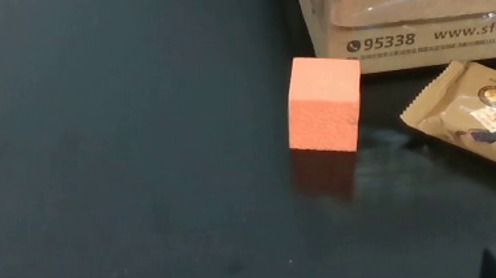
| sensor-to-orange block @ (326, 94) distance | 393 mm. |
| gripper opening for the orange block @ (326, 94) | 34 mm. |
